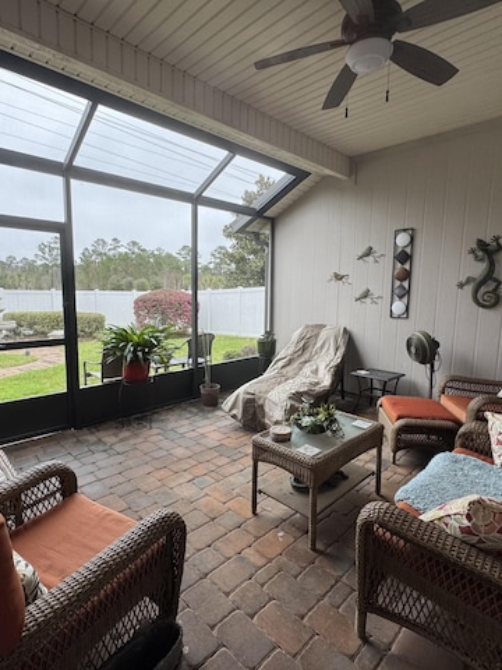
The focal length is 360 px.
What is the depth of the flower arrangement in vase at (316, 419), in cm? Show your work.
Edges: (291, 419), (338, 419)
Real size ≈ 32.5 cm
Size in the image = 338 − 291 = 47 px
Distance = focal length × real size / size in the image = 360 × 32.5 / 47 = 248.9 cm
